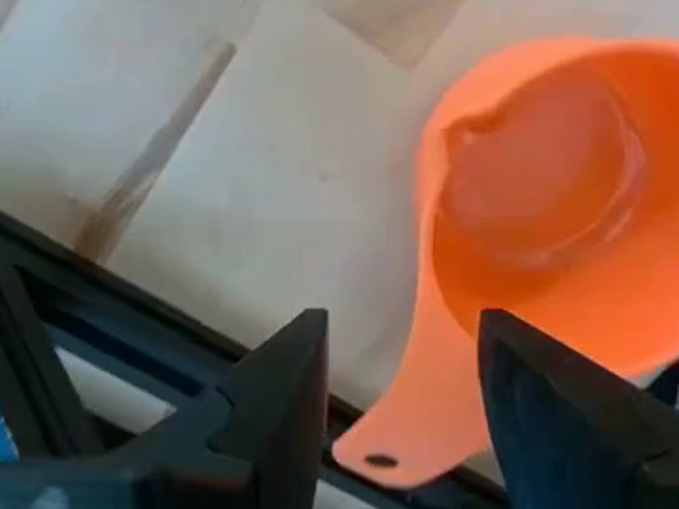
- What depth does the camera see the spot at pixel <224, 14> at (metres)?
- 0.169 m
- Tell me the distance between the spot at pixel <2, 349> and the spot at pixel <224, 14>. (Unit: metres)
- 0.105 m
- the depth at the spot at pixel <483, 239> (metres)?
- 0.197 m
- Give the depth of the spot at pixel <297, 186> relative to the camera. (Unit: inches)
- 7.5 in
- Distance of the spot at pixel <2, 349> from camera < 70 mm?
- no
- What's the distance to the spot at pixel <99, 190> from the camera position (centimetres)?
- 19.0 cm
